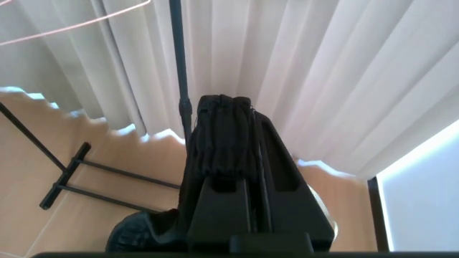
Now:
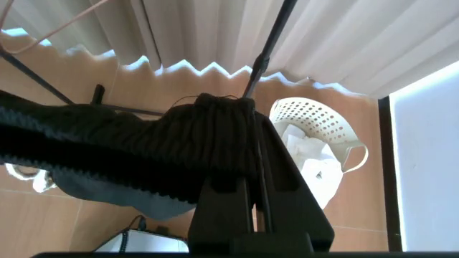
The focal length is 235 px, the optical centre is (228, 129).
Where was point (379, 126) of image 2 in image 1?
[371, 210]
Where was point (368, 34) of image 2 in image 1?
[330, 107]
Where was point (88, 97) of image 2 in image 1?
[73, 151]
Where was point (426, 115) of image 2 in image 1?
[414, 195]
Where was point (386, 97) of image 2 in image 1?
[375, 177]
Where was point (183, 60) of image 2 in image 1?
[168, 129]
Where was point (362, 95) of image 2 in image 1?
[349, 175]
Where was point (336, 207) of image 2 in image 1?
out of view
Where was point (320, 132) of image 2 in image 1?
hidden
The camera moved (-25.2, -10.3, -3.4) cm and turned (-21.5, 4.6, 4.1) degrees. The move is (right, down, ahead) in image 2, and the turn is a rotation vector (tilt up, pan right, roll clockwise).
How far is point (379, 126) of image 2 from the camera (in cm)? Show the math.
Match in image 1: (371, 210)
Lens distortion: small
With the camera's turn undone = (371, 210) rotated by (21.5, -4.6, -4.1) degrees = (342, 109)
Disparity in x = 342 - 379 = -37 px
Pixels from centre = 342 - 228 = 114 px
Depth = (focal length * move right - pixels from centre * move ahead) / disparity = (235 * (-25.2) - 114 * (-3.4)) / (-37) = (-5922 - (-387.6)) / (-37) = -5534.4 / (-37) = 149.6 cm
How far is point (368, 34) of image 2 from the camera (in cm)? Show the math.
Match in image 1: (330, 107)
Lens distortion: small
With the camera's turn undone = (330, 107) rotated by (21.5, -4.6, -4.1) degrees = (313, 5)
Disparity in x = 313 - 368 = -55 px
Pixels from centre = 313 - 228 = 85 px
Depth = (focal length * move right - pixels from centre * move ahead) / disparity = (235 * (-25.2) - 85 * (-3.4)) / (-55) = (-5922 - (-289)) / (-55) = -5633 / (-55) = 102.4 cm
